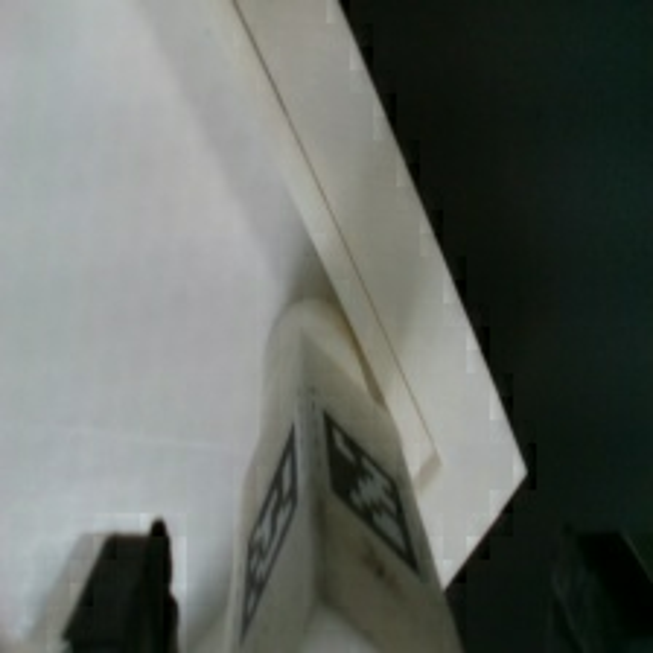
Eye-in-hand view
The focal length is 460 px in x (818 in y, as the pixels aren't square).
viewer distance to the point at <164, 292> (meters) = 0.148
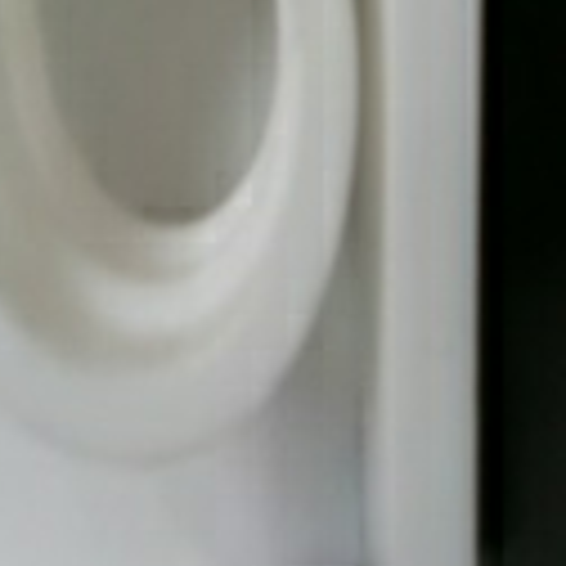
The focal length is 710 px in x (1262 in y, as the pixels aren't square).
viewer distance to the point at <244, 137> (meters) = 0.077
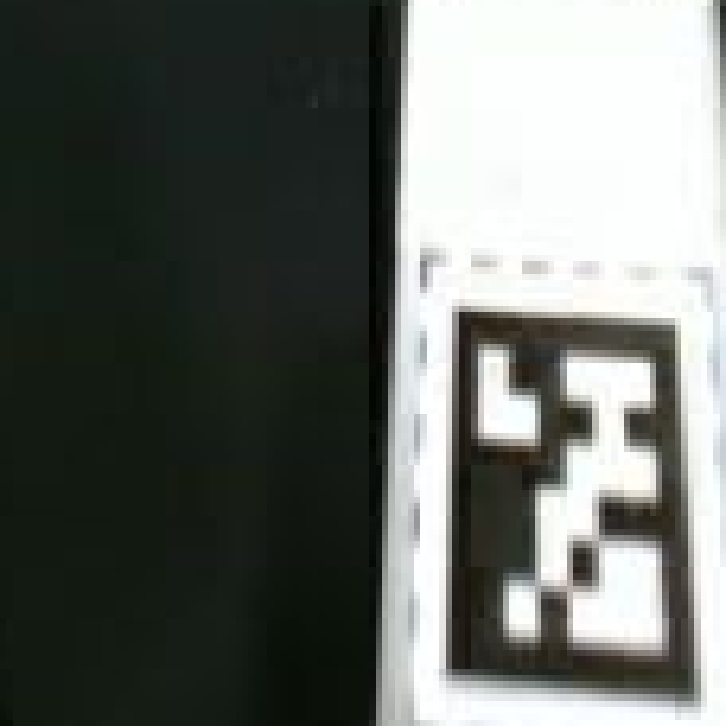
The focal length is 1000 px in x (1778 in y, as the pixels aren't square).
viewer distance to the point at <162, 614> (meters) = 0.116
